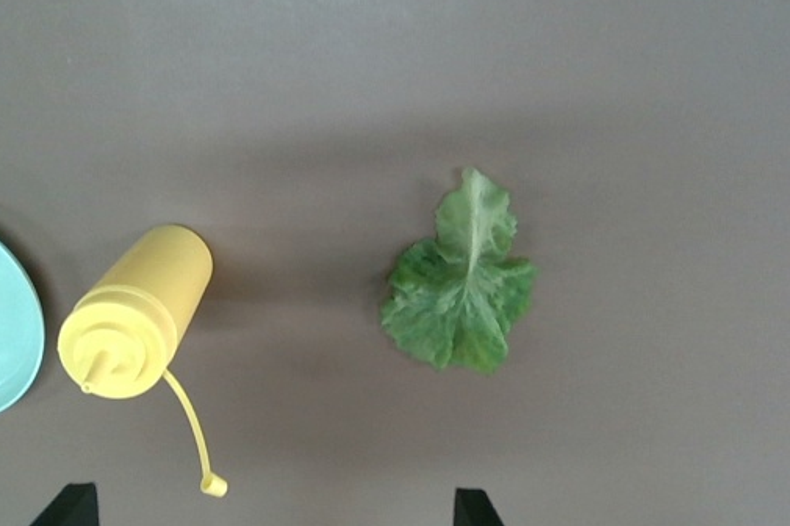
Does moving the yellow squeeze bottle at <121, 335> leftward, as the camera sees it, eat into the gap between it and the lettuce?
(A) no (B) yes
(A) no
Which arrow key, right or left, moves a cursor on this image from the lettuce toward the yellow squeeze bottle at <121, 335>?
(A) right (B) left
(B) left
Which direction should the lettuce be pushed, toward the camera or away from the camera, so it ends up the same distance from the lens as the yellow squeeze bottle at <121, 335>?
(A) toward the camera (B) away from the camera
(A) toward the camera
If a grayscale depth render shows close things white and distant things black, which would be blacker, the yellow squeeze bottle at <121, 335> or the lettuce?
(A) the yellow squeeze bottle (B) the lettuce
(B) the lettuce
